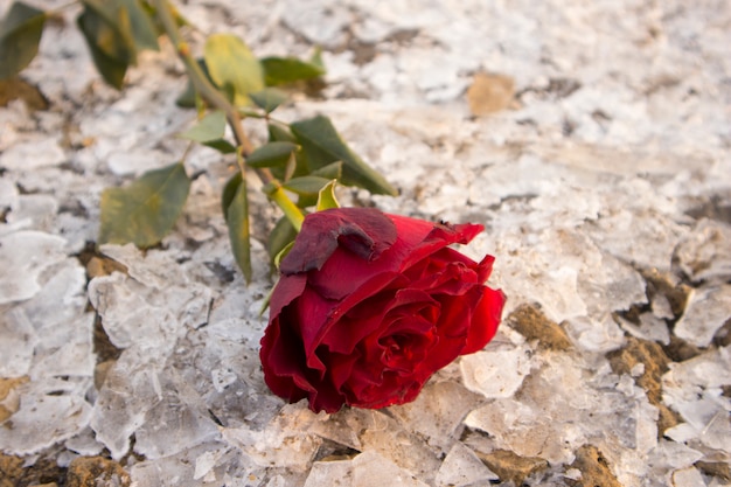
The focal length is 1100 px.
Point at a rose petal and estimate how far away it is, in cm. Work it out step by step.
Position in the image: (339, 235)
Endpoints: (282, 261), (392, 222)
Size in the image = sqrt((392 - 282)**2 + (261 - 222)**2) = 117 px
Actual size ~ 3.6 cm
Depth = focal length * actual size / size in the image = 1100 * 3.6 / 117 = 33.8 cm
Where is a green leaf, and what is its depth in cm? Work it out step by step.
Position in the image: (238, 222)
Endpoints: (232, 176), (246, 282)
Size in the image = sqrt((246 - 232)**2 + (282 - 176)**2) = 107 px
Actual size ~ 4.0 cm
Depth = focal length * actual size / size in the image = 1100 * 4.0 / 107 = 41.1 cm
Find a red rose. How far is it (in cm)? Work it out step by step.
Position in the image: (375, 308)
Endpoints: (263, 357), (492, 257)
Size in the image = sqrt((492 - 263)**2 + (357 - 257)**2) = 250 px
Actual size ~ 7.6 cm
Depth = focal length * actual size / size in the image = 1100 * 7.6 / 250 = 33.4 cm
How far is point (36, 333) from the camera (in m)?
0.412
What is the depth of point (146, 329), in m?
0.409
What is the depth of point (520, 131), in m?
0.525
